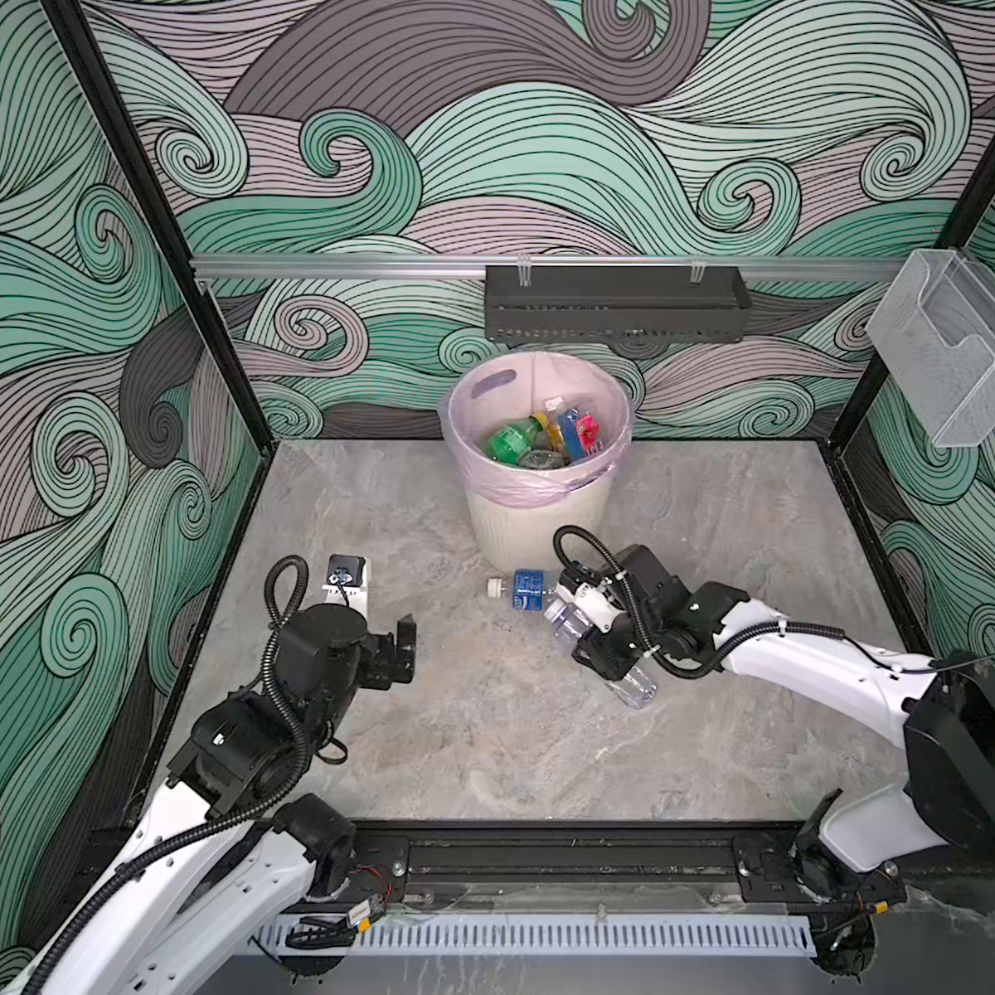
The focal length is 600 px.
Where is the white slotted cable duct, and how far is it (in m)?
(730, 935), 0.709 m
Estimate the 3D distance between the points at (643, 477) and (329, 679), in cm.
79.3
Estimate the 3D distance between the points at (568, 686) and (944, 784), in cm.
53.6
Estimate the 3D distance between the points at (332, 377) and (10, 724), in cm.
71.1
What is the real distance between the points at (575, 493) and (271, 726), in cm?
48.1
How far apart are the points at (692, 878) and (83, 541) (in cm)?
87.9
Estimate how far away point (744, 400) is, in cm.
121.1
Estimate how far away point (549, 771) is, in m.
0.827
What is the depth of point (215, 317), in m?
1.037
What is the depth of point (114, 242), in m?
0.825
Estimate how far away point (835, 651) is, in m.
0.514
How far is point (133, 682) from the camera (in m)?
0.865
